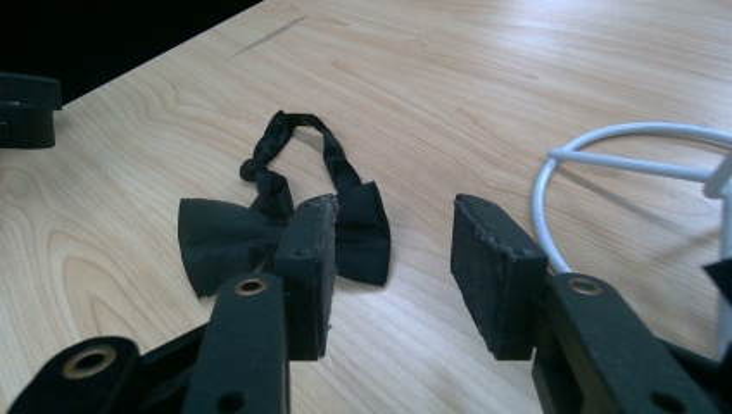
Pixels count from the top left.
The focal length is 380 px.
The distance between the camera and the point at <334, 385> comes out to 147 mm.
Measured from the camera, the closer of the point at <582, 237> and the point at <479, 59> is the point at <582, 237>.
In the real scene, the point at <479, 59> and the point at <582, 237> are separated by 161 mm, point to point.
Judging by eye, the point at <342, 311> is 166 mm from the camera.
